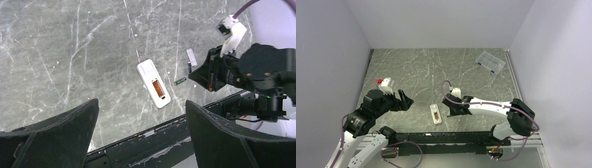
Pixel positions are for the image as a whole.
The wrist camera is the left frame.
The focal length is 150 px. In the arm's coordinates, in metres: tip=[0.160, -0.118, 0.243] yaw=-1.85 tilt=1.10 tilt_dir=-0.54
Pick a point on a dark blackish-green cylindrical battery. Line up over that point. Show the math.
Dark blackish-green cylindrical battery: at (180, 81)
Spot straight below the gripper: (101, 105)
Gap right in the image ≈ 0.223 m
Gap up in the image ≈ 0.071 m
Image right, in the arm's axes = (cos(yaw), sin(yaw)) = (cos(-1.85), sin(-1.85)) = (-0.276, -0.961)
Image up, in the arm's axes = (-sin(yaw), cos(yaw)) = (0.961, -0.276)
Move = gap right · image right + gap up · image up = 0.223 · (-0.276, -0.961) + 0.071 · (0.961, -0.276) = (0.007, -0.234) m
New position = tip + move = (0.160, -0.118) + (0.007, -0.234) = (0.167, -0.352) m
Length of the move = √(0.007² + (-0.234)²) = 0.234 m
Lined up to begin with (within 0.02 m)? 0.234 ≥ 0.02, so no
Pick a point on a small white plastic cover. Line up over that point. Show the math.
Small white plastic cover: at (191, 57)
Spot straight below the gripper: (101, 105)
Gap right in the image ≈ 0.278 m
Gap up in the image ≈ 0.158 m
Image right, in the arm's axes = (cos(yaw), sin(yaw)) = (cos(-1.85), sin(-1.85)) = (-0.276, -0.961)
Image up, in the arm's axes = (-sin(yaw), cos(yaw)) = (0.961, -0.276)
Move = gap right · image right + gap up · image up = 0.278 · (-0.276, -0.961) + 0.158 · (0.961, -0.276) = (0.075, -0.311) m
New position = tip + move = (0.160, -0.118) + (0.075, -0.311) = (0.235, -0.429) m
Length of the move = √(0.075² + (-0.311)²) = 0.320 m
Lined up to begin with (within 0.02 m)? 0.320 ≥ 0.02, so no
